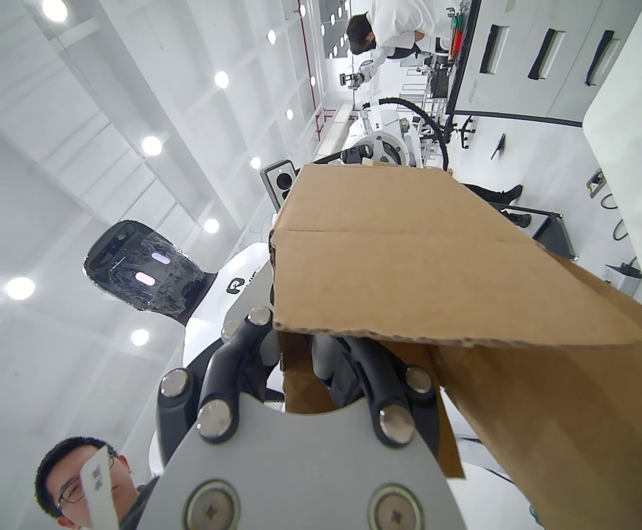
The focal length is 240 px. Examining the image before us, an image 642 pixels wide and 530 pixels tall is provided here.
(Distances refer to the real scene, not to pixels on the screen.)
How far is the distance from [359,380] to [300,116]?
7.53 m

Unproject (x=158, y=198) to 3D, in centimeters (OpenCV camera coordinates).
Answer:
(-265.8, -104.3, 404.2)

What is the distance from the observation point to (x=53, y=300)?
3.09 m

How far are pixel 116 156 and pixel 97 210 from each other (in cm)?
85.2

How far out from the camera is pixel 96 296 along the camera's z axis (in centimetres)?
354.4

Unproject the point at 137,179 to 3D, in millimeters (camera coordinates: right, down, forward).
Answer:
(-2828, -1277, 3755)

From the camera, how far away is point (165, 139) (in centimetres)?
399.9

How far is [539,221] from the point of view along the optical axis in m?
1.58

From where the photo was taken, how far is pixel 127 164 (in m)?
3.60

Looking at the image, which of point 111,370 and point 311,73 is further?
point 311,73

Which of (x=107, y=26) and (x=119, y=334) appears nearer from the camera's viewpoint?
(x=107, y=26)

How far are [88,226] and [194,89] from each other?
291.0cm

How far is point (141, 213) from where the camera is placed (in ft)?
12.66

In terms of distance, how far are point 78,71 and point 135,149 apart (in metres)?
1.16

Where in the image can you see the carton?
[402,261]

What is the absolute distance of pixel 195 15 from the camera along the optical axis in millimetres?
3863

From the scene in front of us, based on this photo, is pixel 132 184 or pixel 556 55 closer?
pixel 556 55

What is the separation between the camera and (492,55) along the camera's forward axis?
0.61m
